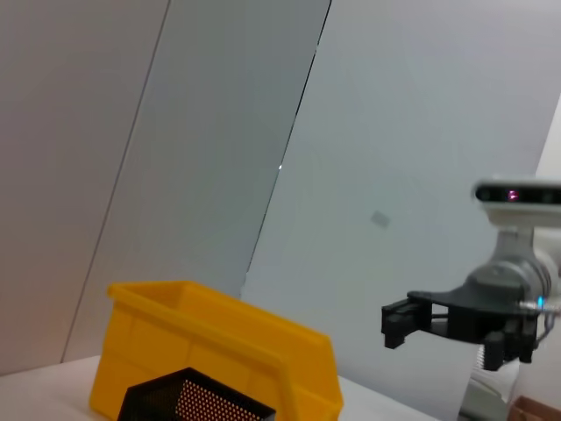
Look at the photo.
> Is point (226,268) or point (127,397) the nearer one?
Point (127,397).
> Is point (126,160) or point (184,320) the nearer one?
Point (184,320).
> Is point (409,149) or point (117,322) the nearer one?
Point (117,322).
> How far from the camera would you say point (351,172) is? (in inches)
36.3 inches.
